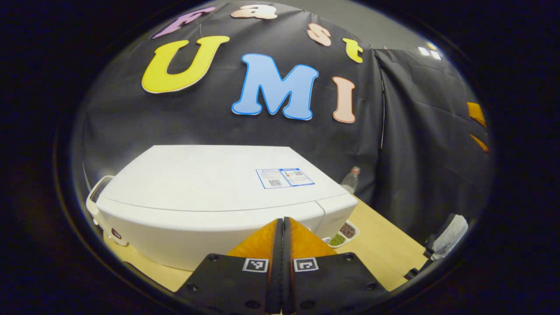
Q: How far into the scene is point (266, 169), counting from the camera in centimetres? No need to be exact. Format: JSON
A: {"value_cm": 26}
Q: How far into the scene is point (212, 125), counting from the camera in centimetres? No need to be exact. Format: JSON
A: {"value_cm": 45}
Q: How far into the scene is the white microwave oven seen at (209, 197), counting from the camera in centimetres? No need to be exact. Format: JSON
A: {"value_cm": 16}
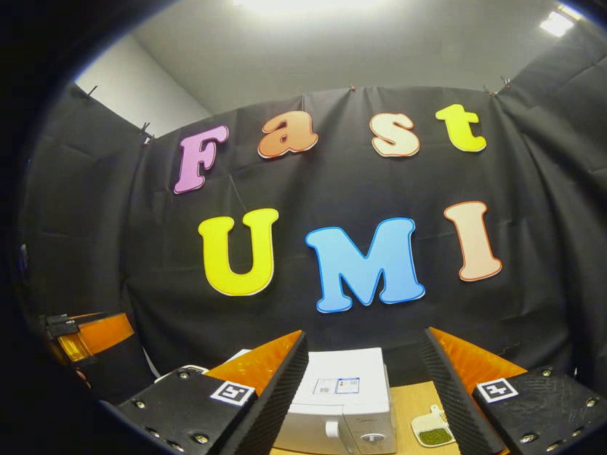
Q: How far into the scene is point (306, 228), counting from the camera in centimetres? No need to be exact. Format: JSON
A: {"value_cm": 73}
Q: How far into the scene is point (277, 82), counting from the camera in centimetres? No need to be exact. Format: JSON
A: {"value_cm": 165}
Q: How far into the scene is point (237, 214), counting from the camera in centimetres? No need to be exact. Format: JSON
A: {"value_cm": 78}
